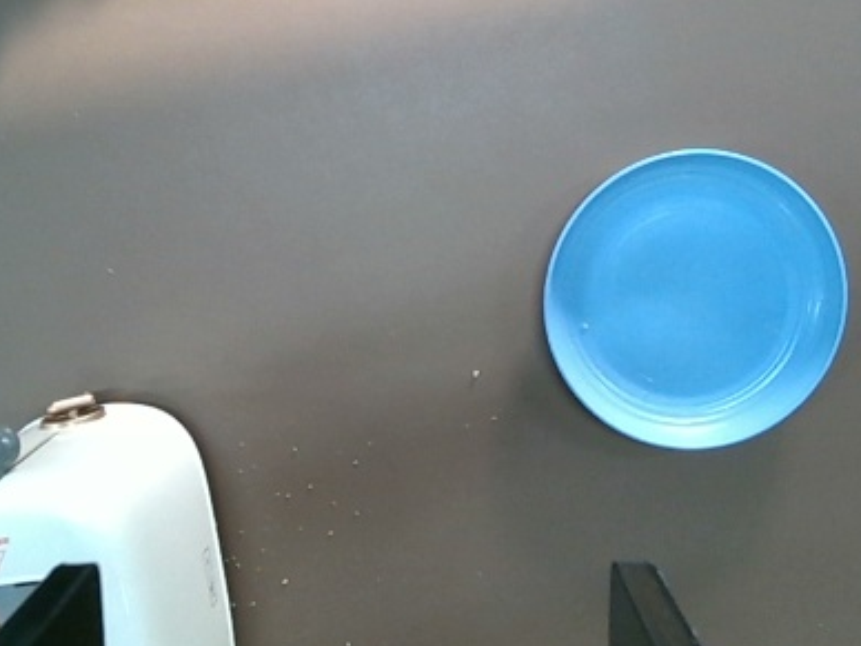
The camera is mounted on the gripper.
Check whether the blue plate measures more than 10 centimetres from side to side. Write 1 for yes and 0 for no. Answer: 1
Estimate depth: the white toaster. Answer in centimeters. Round it. Spell it out. Answer: Forty-four centimetres
Range to the blue plate? Answer in centimeters. Round it. Spell it out. Answer: Fifty-eight centimetres
